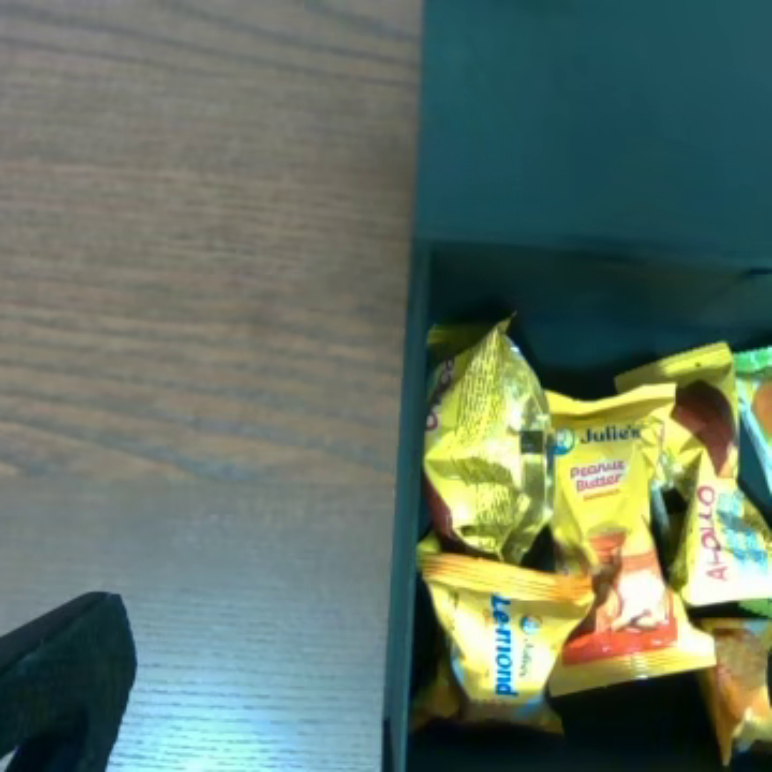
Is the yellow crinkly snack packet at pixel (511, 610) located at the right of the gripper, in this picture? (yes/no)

Yes.

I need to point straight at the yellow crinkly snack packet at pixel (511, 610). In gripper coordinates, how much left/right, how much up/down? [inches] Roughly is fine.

It's 1 in right and 4 in down in the gripper's frame.

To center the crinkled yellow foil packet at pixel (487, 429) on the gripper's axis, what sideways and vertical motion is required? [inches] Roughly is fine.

Aligning the claw with the crinkled yellow foil packet at pixel (487, 429) in gripper coordinates takes 1 in right and 3 in down.

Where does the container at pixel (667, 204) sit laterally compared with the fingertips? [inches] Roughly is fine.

Around 3 in right.

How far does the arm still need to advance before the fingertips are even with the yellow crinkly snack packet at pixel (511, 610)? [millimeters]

Around 122 mm forward.

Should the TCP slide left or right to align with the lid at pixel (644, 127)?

The lid at pixel (644, 127)? right.

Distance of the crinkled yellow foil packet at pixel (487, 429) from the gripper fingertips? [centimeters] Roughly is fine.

Roughly 19 cm.

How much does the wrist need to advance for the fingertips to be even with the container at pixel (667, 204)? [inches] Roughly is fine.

8 in more.

